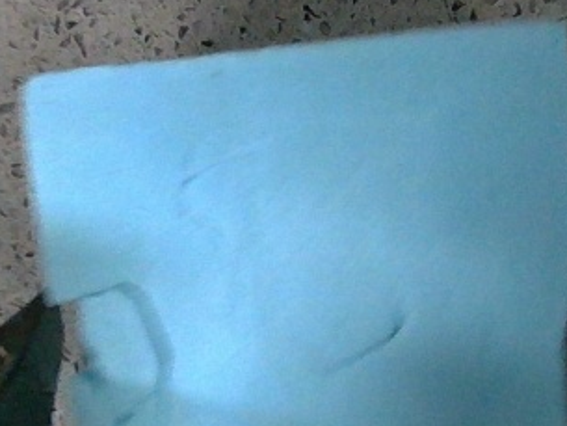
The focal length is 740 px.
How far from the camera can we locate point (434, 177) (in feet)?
0.250

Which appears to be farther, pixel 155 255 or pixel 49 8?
pixel 49 8

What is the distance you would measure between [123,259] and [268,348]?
19mm

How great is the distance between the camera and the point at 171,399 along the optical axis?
0.084m

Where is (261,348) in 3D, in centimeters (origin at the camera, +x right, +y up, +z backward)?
(-0.2, -1.4, -8.1)

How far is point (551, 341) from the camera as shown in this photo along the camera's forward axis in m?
0.078

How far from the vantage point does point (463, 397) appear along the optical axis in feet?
0.261

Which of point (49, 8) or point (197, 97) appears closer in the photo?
point (197, 97)

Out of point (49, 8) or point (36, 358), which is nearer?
point (36, 358)

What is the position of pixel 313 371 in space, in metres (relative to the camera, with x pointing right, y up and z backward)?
(0.003, -0.017, -0.081)

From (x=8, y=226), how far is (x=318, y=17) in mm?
72

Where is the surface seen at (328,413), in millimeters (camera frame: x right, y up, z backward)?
(5, -21, -81)

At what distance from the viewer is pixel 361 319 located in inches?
3.11

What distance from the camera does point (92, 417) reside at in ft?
0.283

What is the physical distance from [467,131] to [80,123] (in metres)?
0.042

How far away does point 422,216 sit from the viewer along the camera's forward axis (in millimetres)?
77

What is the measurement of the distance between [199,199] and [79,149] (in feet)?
0.050

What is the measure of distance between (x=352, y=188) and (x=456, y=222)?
0.011 metres

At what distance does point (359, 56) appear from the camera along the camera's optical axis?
0.251ft

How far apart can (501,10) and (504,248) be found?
65 mm

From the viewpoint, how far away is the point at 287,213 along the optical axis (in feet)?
0.258
